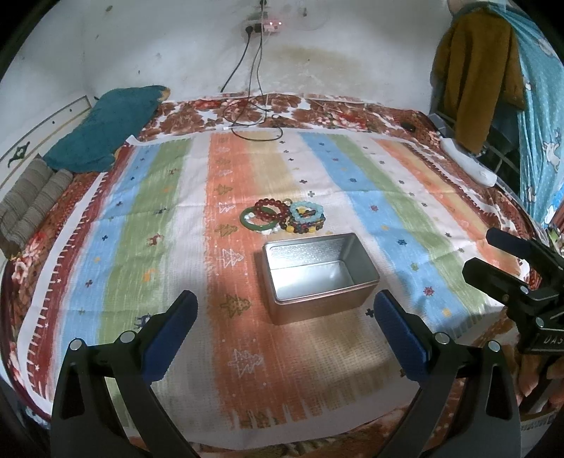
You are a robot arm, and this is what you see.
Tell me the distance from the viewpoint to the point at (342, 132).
32.4 inches
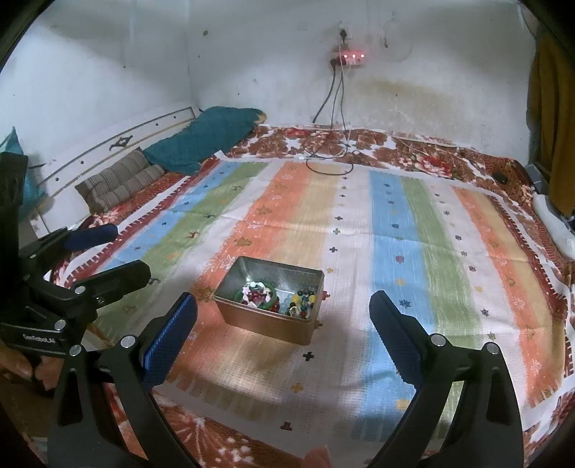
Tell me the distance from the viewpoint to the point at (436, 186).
26.1 inches
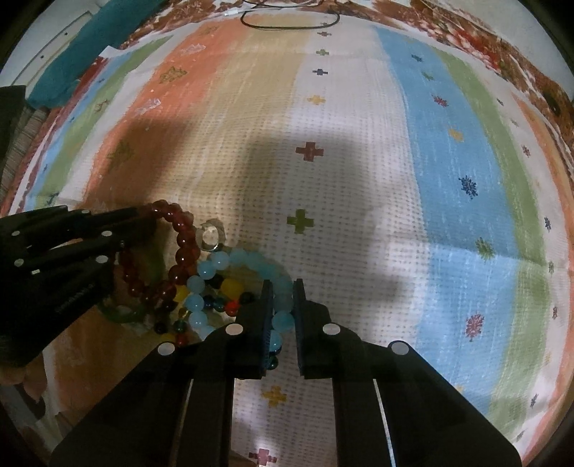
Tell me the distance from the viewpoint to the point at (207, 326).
4.7 inches
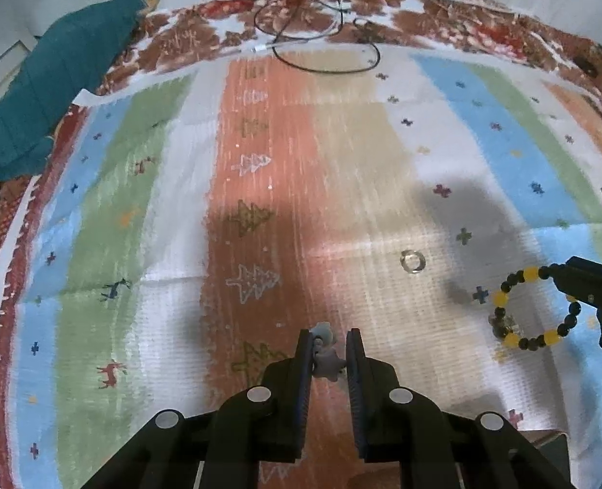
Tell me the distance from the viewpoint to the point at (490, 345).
7.8 inches
